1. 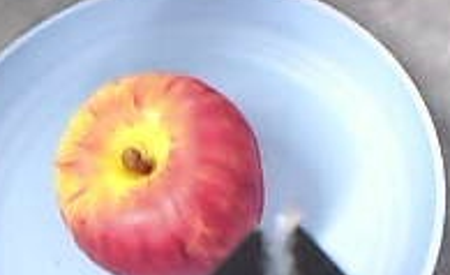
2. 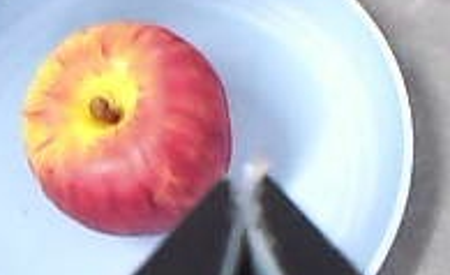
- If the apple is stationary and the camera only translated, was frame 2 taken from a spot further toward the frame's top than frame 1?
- No.
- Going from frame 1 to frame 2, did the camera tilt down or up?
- Down.
